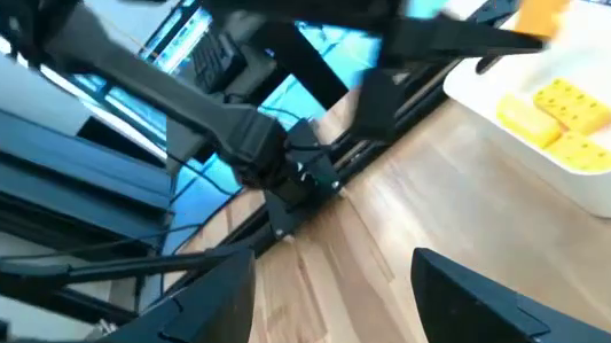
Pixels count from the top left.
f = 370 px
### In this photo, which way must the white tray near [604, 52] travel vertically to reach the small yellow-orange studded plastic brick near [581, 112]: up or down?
Down.

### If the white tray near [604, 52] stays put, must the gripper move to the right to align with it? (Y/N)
Y.

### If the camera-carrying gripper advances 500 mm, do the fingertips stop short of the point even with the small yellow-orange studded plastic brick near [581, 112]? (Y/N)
N.

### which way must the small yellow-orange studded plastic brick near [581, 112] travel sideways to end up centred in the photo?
Left.

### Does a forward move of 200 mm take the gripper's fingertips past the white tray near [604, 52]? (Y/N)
N.

